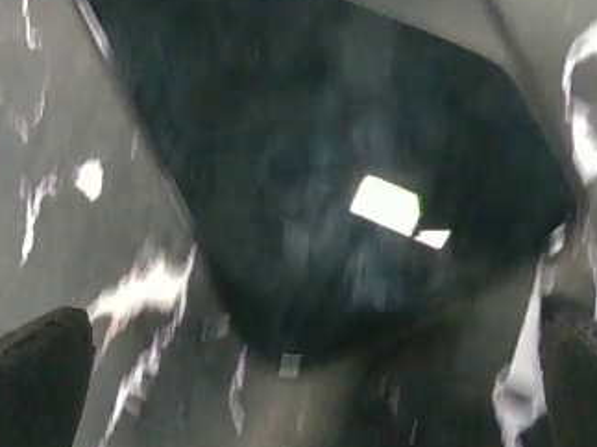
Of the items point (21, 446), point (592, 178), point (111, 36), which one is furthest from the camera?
point (111, 36)

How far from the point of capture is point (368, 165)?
15.7cm

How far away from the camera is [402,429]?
0.520 feet

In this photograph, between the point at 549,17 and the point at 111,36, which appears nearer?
the point at 549,17

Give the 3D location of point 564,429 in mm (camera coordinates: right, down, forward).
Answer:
(45, 35, 131)

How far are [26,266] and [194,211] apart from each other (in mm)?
40

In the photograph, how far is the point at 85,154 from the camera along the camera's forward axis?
17.2 cm

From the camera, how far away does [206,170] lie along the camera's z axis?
0.542 ft

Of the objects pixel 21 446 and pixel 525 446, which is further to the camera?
pixel 525 446

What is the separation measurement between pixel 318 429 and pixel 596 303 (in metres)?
0.060

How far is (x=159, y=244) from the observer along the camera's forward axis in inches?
6.64

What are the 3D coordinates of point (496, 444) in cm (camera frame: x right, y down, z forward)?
(3.9, 4.3, 15.4)

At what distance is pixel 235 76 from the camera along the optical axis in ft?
0.534

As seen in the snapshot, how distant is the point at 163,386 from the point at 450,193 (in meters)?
0.072

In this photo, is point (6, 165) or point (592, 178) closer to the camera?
point (592, 178)

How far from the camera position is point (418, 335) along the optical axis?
15.7cm

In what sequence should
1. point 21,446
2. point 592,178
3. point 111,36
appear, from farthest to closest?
point 111,36
point 592,178
point 21,446

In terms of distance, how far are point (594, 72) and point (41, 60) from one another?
0.370 feet

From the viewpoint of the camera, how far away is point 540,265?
15.0 centimetres

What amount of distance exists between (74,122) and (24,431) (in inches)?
2.86

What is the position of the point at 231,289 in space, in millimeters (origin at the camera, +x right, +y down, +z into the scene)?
(-13, 13, 165)

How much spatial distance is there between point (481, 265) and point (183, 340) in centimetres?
6.3

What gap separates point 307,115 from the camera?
0.522 ft
